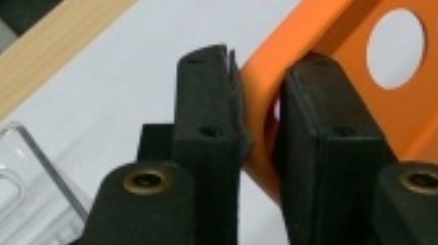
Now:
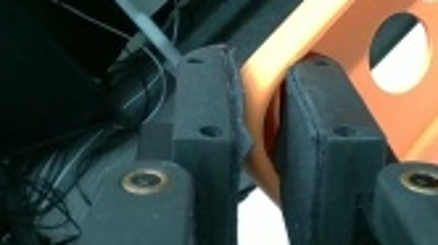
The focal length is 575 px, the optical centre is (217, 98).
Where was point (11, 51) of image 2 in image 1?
out of view
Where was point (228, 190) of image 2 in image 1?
on the gripper
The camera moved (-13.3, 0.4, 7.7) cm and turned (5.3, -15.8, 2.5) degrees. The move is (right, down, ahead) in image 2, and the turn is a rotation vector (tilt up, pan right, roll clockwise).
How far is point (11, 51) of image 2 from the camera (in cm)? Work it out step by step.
Same point in image 1: out of view, so can't triangulate
Estimated depth ≈ 158.1 cm
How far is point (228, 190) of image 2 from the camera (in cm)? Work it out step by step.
Same point in image 1: it moves with the camera, so can't triangulate
Estimated depth ≈ 8.4 cm
